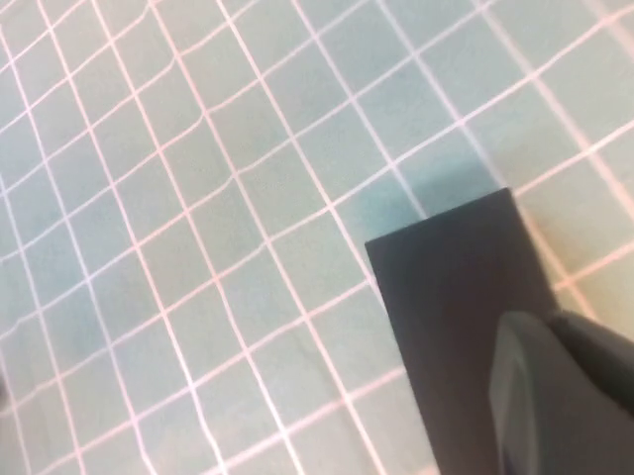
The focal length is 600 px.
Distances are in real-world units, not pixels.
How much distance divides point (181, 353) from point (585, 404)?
0.935 feet

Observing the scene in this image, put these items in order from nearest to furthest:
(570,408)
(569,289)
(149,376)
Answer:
(570,408) < (569,289) < (149,376)

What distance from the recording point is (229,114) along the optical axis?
1.150 ft

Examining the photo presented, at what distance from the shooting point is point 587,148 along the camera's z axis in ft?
0.898

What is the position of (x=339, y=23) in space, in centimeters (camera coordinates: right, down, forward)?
(1.3, -12.6, 33.5)

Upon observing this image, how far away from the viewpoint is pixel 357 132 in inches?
12.51

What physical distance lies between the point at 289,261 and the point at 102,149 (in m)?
0.150

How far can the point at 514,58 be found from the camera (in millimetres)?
295

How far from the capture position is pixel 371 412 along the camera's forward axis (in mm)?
293

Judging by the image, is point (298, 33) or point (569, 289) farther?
point (298, 33)

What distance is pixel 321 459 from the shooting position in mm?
298

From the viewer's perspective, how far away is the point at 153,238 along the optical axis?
0.352 metres

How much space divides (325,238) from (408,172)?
5.5cm

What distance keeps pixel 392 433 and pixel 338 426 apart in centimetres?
2.7

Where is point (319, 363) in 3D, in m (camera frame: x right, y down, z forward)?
(0.002, 0.058, 0.305)

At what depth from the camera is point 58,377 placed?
1.166 ft

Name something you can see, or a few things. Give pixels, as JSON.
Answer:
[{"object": "black lid", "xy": [460, 297]}]

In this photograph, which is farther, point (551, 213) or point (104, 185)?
point (104, 185)
